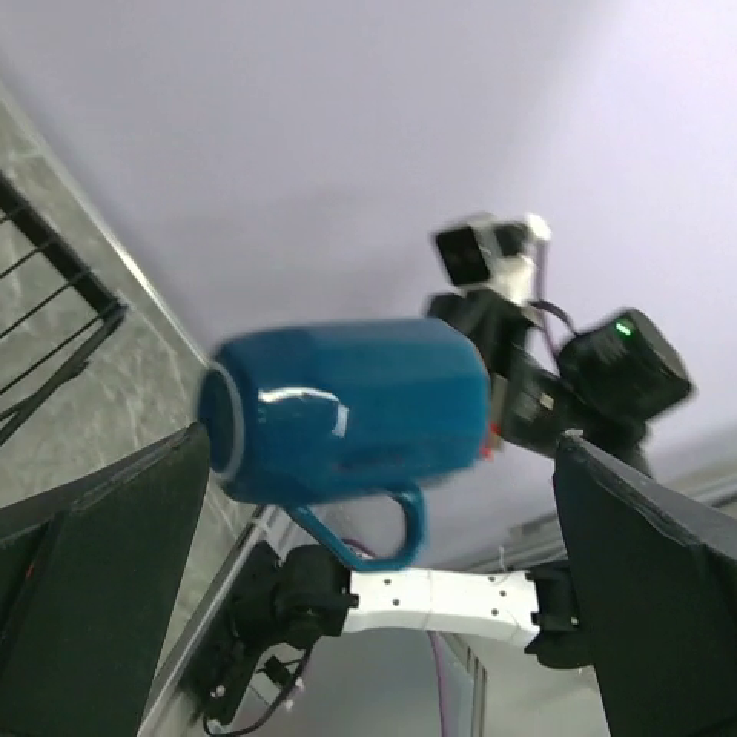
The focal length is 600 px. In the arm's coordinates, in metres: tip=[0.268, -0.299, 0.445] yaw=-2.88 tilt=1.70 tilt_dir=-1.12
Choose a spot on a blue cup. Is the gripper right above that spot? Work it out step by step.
Blue cup: pixel (329, 413)
Going straight down, the gripper lands: left of the picture
Offset right in the picture: about 0.018 m
Offset up in the picture: about 0.051 m
Picture right, in the arm's axes = (cos(yaw), sin(yaw)) = (cos(-2.88), sin(-2.88)) = (-0.966, -0.259)
Picture up, in the arm's axes = (-sin(yaw), cos(yaw)) = (0.259, -0.966)
Move = offset right * picture right + offset up * picture up = 0.018 * (-0.966, -0.259) + 0.051 * (0.259, -0.966) = (-0.004, -0.054) m
New position = tip + move = (0.268, -0.299) + (-0.004, -0.054) = (0.264, -0.353) m
Length of the move = sqrt((-0.004)^2 + (-0.054)^2) = 0.054 m
Lined up (within 0.02 m)? 0.054 >= 0.02, so no
